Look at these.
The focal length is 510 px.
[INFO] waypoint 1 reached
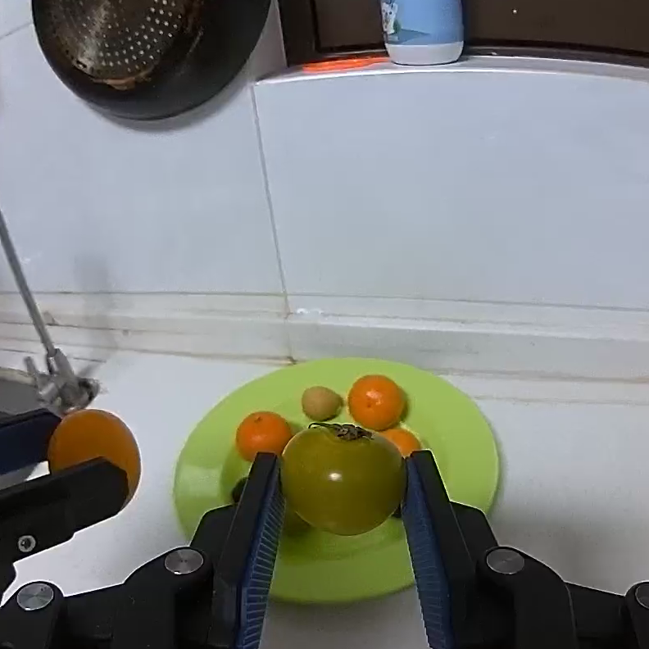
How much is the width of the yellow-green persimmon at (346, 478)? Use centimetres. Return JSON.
{"result_cm": 2.8}
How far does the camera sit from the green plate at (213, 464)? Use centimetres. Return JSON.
{"result_cm": 34.5}
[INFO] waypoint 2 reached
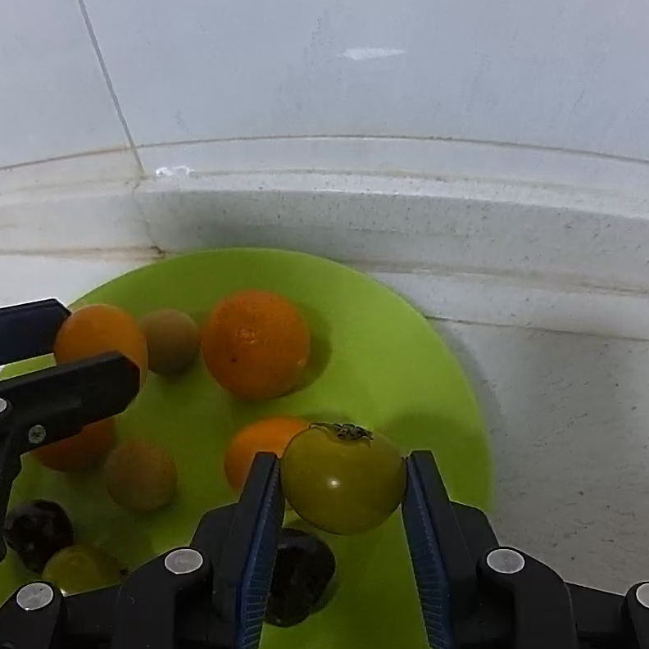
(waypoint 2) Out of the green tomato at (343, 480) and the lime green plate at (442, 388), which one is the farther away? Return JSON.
{"result": "lime green plate"}
